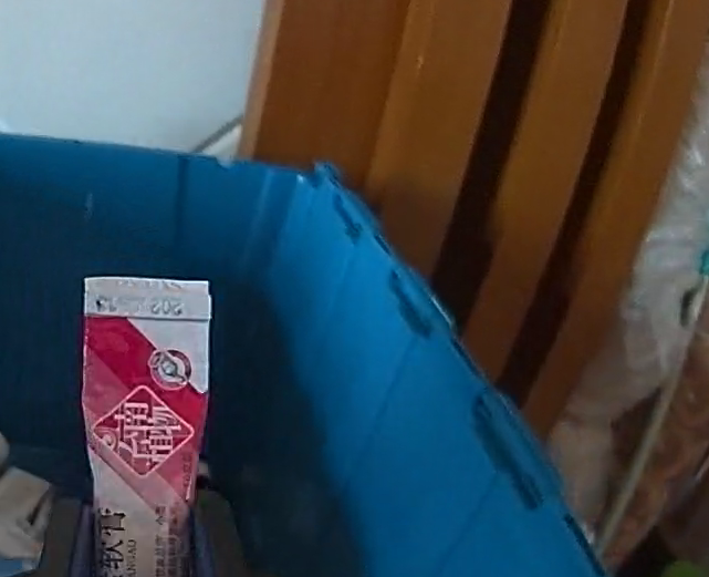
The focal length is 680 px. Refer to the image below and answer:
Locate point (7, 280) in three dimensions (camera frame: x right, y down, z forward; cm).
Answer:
(-26.6, -0.9, 47.6)

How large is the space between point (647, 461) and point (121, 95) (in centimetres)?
84.1

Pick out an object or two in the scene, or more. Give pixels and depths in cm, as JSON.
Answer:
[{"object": "blue crate", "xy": [376, 361], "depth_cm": 37.3}, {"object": "ointment tube", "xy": [143, 460], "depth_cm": 11.2}]

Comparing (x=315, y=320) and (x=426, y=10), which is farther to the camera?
(x=426, y=10)

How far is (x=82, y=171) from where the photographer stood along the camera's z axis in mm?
467

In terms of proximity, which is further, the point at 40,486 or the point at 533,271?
the point at 533,271

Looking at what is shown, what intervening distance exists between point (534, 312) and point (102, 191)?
53.2 cm

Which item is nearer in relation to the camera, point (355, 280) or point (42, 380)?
point (355, 280)

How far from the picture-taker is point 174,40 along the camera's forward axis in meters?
0.620

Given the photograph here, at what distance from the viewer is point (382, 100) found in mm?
620

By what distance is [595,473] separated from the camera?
92.1cm

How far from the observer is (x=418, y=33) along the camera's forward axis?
57.6 centimetres

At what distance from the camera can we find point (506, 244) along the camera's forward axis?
2.325ft

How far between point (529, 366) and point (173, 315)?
749 mm

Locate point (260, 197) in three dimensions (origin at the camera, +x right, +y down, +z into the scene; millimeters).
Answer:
(-72, -71, 526)

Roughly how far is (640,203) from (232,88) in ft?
1.552

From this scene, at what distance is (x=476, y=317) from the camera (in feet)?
2.440

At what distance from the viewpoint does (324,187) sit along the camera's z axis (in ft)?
1.620
